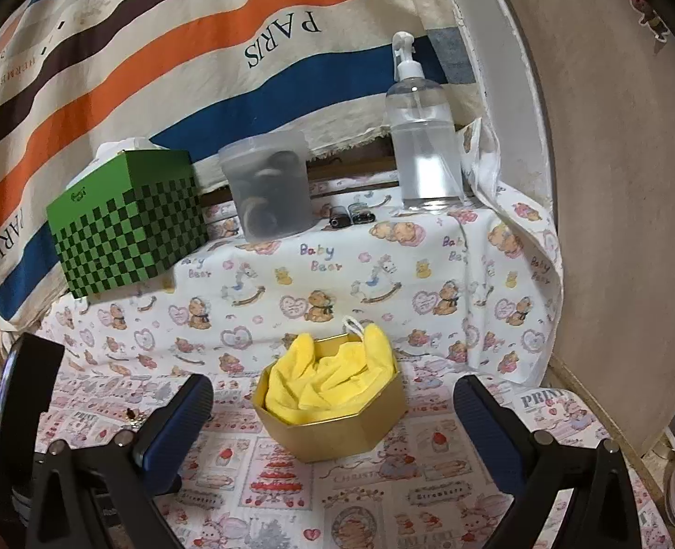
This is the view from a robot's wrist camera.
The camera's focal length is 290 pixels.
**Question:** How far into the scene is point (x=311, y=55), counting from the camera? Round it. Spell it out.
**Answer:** Twenty-four centimetres.

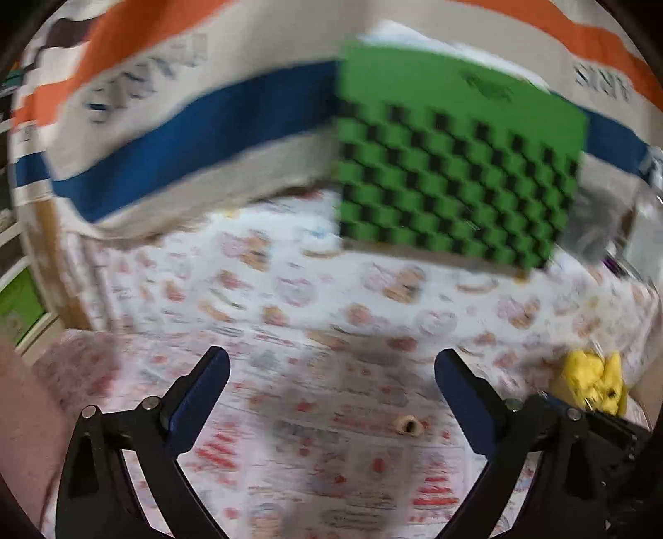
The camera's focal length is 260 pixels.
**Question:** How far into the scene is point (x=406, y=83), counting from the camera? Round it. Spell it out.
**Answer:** Eleven centimetres.

